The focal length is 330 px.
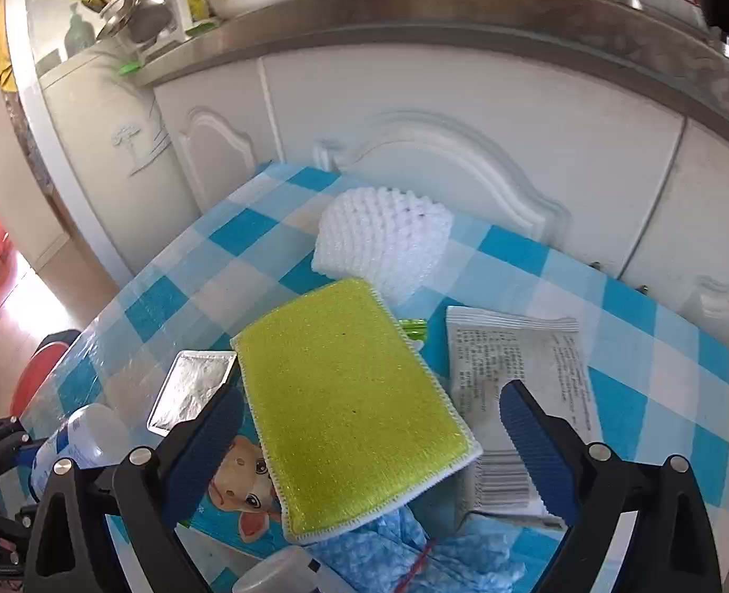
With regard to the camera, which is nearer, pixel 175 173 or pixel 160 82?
pixel 160 82

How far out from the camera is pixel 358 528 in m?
0.110

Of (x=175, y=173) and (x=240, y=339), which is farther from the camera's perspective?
(x=175, y=173)

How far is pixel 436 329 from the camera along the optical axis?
0.671ft

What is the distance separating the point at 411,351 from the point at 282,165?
1.044ft

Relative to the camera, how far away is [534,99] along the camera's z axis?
0.577 feet

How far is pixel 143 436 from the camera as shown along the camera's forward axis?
0.546 ft

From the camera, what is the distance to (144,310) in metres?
0.239

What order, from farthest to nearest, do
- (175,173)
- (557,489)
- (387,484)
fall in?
(175,173), (387,484), (557,489)

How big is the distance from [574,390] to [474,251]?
136 millimetres

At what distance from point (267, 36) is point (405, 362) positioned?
1.059 ft

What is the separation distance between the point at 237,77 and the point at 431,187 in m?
0.298

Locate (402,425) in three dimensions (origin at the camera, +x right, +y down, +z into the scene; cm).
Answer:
(1.5, 5.2, 12.4)

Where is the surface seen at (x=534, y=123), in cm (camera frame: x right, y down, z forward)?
(12.4, -12.7, 18.9)

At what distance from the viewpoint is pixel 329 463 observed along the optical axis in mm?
118

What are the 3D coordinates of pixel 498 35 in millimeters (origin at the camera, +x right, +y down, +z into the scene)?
(86, -172, 148)

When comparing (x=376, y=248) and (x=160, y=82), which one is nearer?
(x=376, y=248)

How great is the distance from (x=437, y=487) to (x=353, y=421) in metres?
0.063

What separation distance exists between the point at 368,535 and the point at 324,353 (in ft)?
0.287

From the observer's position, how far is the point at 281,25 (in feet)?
0.702

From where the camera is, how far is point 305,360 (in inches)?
6.08

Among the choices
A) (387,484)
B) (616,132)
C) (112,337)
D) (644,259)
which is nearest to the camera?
(387,484)

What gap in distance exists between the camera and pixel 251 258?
0.870 feet
